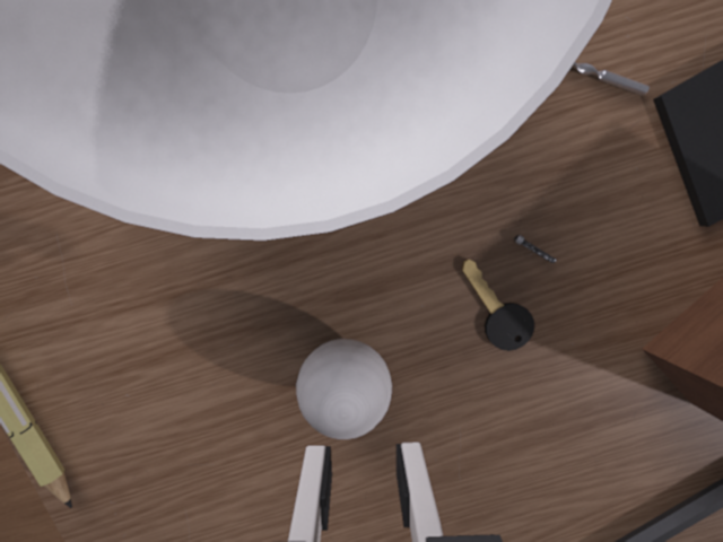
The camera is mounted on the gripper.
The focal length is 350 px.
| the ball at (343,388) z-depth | 14.3 cm |
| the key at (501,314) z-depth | 18.2 cm |
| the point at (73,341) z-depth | 17.6 cm |
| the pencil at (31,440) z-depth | 17.6 cm |
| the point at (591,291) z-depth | 18.5 cm |
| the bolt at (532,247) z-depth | 17.6 cm |
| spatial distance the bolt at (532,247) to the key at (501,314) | 3.7 cm |
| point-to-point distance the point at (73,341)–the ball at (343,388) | 14.3 cm |
